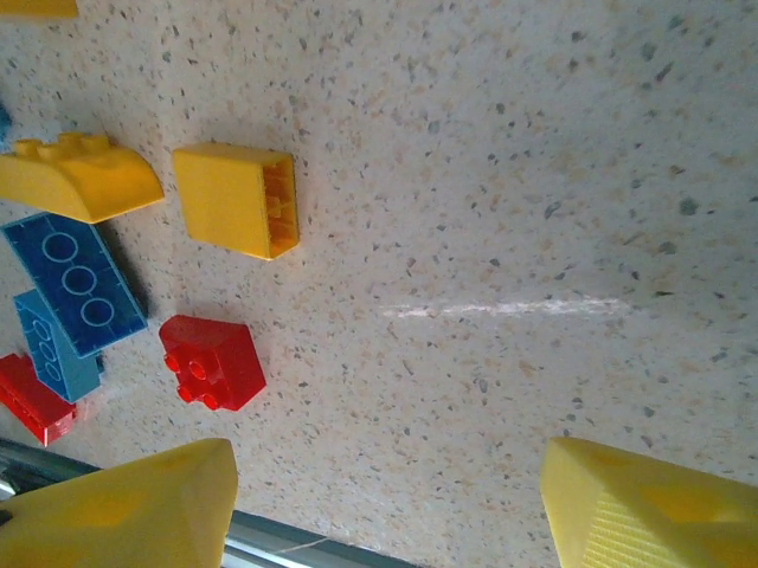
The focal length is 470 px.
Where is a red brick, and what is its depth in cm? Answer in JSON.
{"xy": [213, 361], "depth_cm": 18.5}
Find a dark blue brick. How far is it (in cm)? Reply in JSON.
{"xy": [77, 284], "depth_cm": 20.6}
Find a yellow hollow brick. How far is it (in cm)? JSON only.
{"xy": [237, 199], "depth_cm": 14.4}
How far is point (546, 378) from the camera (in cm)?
13.6
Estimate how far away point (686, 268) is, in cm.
10.6
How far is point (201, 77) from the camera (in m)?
0.150
